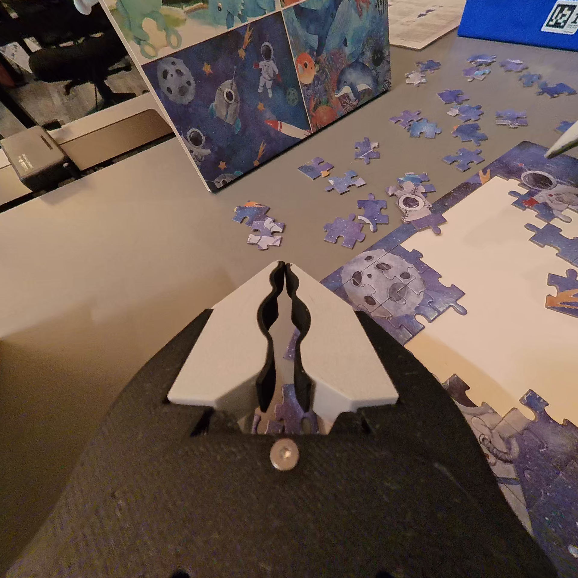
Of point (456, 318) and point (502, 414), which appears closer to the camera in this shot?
point (502, 414)

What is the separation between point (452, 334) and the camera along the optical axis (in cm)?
16.9

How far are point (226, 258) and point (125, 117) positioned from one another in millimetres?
360

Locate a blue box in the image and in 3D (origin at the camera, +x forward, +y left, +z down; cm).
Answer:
[516, 25], at (36.1, -33.8, -39.3)

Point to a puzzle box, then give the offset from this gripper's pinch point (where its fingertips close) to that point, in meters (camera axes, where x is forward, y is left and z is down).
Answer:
(250,103), offset (0.100, 0.040, -0.179)

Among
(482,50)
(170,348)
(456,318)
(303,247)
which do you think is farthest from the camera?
(482,50)

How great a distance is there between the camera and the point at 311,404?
0.250 feet

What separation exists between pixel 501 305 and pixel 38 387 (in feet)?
1.134

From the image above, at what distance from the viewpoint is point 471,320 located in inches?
6.80

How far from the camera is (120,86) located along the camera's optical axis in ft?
7.194

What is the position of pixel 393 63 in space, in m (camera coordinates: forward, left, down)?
(0.385, -0.166, -0.358)

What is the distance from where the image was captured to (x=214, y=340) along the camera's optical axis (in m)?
0.082

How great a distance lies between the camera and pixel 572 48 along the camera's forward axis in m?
0.342

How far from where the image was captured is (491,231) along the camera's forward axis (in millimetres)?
208

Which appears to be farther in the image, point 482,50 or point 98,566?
point 482,50

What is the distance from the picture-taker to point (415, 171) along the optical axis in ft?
0.841

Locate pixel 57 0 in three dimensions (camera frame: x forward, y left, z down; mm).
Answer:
(1067, 1017, -1269)

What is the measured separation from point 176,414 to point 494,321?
205 millimetres

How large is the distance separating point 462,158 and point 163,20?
0.989 feet
